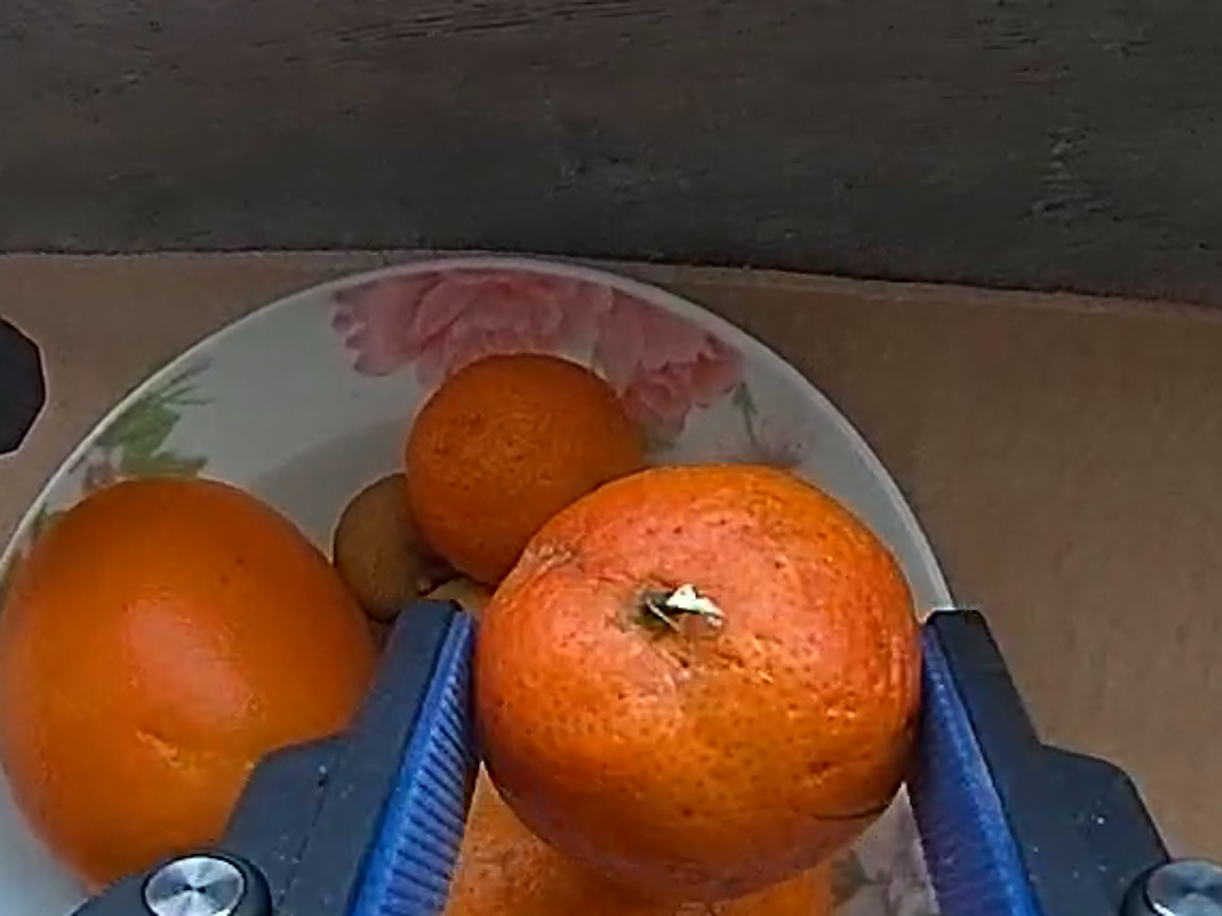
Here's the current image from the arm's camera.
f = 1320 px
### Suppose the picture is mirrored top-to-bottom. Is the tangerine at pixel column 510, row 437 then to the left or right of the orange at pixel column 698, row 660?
left

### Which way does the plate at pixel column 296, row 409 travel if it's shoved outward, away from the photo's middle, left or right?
left

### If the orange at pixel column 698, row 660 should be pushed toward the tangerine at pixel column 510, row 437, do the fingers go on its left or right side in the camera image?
right

